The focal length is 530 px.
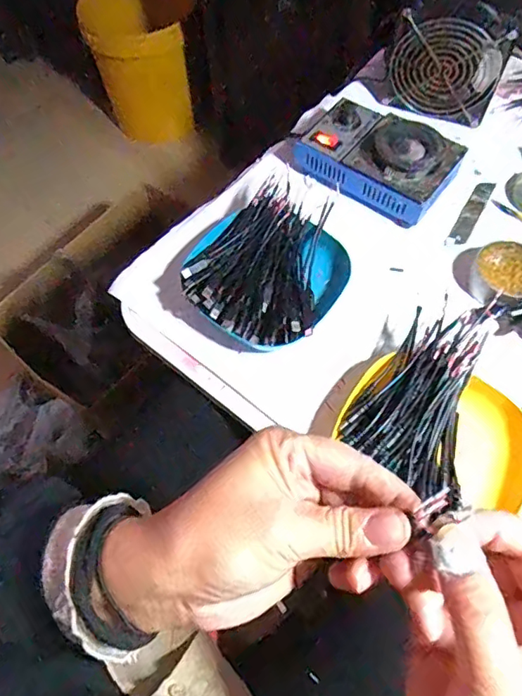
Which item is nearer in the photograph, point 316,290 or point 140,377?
point 316,290

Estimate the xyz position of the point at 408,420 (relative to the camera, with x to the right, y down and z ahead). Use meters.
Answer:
(0.111, 0.054, 0.407)

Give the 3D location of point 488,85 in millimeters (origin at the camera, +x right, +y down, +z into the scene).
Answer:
(248, -286, 566)

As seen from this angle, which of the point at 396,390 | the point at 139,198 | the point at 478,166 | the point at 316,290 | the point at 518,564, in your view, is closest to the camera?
the point at 518,564

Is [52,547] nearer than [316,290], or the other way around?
[52,547]

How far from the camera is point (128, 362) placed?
0.82 metres

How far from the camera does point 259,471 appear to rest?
0.24 metres

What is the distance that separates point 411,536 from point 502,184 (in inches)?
18.19

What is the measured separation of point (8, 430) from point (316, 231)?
1.818ft

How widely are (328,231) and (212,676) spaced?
1.211ft

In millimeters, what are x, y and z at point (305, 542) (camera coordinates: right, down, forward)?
(19, 83, 234)

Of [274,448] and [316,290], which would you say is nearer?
[274,448]

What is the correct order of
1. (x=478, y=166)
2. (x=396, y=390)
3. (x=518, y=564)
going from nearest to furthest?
1. (x=518, y=564)
2. (x=396, y=390)
3. (x=478, y=166)

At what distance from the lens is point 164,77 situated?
1270mm

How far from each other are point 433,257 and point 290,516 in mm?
369

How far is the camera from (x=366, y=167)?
0.52 meters

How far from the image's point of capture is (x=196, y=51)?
1171mm

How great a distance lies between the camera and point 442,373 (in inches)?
16.47

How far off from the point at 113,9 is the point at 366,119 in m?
0.81

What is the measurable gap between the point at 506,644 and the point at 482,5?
56.3cm

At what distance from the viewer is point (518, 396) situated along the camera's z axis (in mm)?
469

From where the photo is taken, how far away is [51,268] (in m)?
0.88

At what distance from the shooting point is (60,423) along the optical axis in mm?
759
